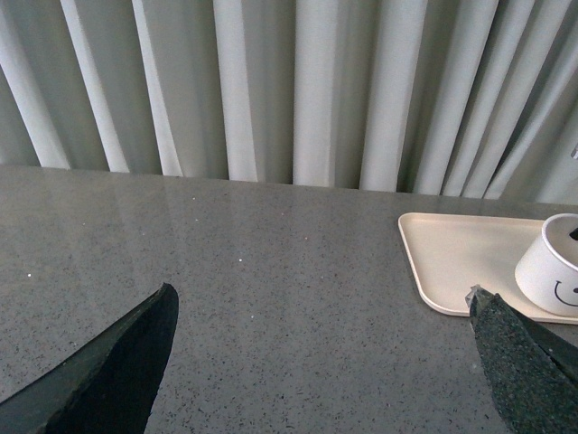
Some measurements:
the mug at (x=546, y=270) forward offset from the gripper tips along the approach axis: 24 cm.
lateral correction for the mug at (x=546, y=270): Right.
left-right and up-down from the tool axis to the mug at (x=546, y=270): Right by 28 cm; down by 18 cm.
